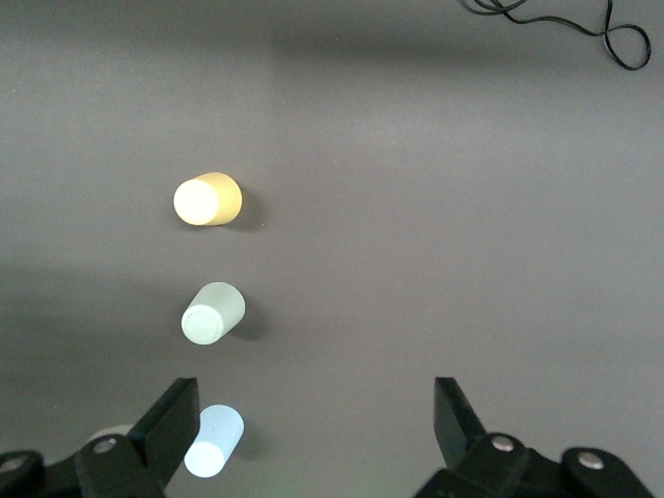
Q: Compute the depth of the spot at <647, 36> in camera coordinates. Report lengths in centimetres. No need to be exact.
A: Depth: 55 centimetres.
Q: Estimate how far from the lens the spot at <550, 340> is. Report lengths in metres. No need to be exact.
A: Its depth is about 0.63 metres.
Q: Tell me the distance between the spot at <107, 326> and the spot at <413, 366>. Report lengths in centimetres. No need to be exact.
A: Just about 48 centimetres.
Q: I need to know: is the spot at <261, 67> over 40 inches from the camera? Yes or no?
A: no
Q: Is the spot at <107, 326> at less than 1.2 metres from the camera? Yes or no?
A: yes
